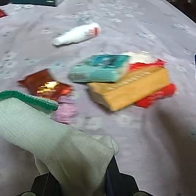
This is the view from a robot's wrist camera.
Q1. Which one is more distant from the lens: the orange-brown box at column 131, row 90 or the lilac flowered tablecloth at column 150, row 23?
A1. That's the lilac flowered tablecloth.

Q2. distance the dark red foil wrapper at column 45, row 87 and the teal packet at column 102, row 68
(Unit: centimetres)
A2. Estimated: 7.8 cm.

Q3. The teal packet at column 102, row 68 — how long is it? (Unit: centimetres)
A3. I'd guess 8.5 cm.

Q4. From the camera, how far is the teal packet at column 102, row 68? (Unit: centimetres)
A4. 25.7 cm, roughly.

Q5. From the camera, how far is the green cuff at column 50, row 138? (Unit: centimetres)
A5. Approximately 10.0 cm.

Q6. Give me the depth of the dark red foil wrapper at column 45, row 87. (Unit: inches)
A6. Looks like 9.5 in.

